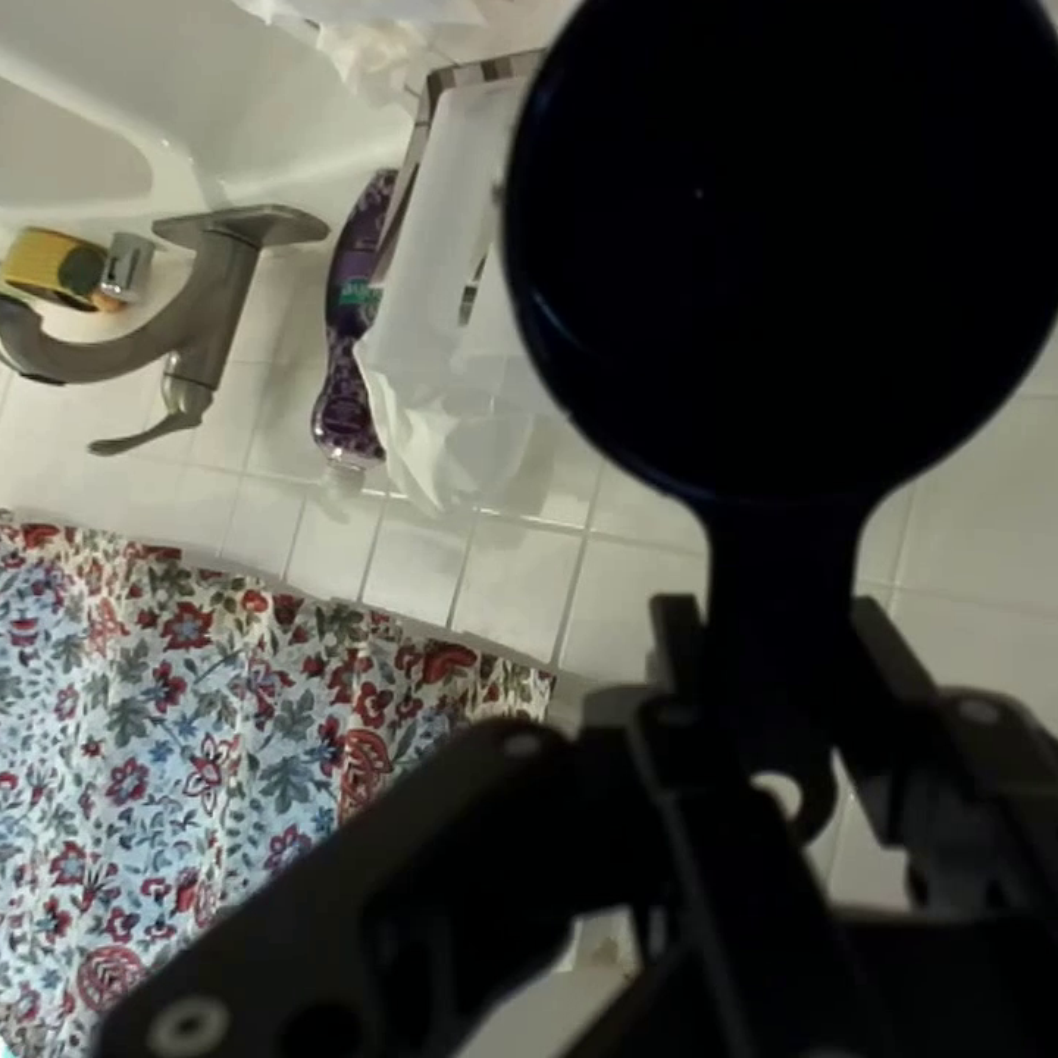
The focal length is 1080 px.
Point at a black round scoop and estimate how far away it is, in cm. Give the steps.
Position in the image: (792, 193)
Endpoints: (531, 352), (1036, 352)
Span in pixels = 1036 - 531 = 505 px
Physical span ≈ 6.6 cm
Distance = focal length × physical span / span in pixels = 1080 × 6.6 / 505 = 14.1 cm
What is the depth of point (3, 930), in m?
1.050
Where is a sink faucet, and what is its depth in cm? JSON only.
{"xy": [185, 335], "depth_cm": 93.0}
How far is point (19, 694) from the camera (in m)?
1.073
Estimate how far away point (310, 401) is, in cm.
95.1
